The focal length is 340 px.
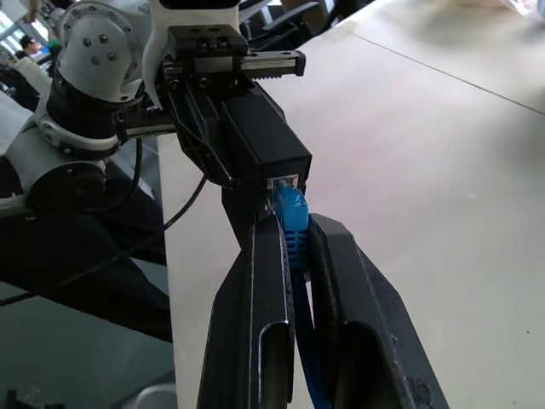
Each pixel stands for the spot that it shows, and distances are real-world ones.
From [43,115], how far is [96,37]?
82 millimetres

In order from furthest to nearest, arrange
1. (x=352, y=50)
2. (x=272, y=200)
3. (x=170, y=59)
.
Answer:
1. (x=352, y=50)
2. (x=170, y=59)
3. (x=272, y=200)

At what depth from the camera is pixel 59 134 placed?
24.0cm

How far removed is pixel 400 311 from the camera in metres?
0.065

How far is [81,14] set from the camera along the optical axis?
7.54 inches

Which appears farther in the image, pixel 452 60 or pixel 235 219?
pixel 452 60

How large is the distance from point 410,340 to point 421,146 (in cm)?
32.9

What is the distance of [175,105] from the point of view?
13.9 cm

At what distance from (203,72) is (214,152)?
44mm

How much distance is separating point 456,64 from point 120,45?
40.4 cm

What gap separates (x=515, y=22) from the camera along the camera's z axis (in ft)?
1.394

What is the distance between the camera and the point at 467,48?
43.4 centimetres

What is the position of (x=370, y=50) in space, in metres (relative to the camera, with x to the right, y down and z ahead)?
(0.168, -0.253, 0.550)

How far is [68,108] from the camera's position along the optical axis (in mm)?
234

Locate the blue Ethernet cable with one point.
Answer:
(290, 214)

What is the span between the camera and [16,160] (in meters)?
0.251

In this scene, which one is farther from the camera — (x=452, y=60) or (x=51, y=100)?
(x=452, y=60)

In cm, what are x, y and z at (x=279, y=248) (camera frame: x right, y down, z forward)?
(0.3, 1.0, 7.4)
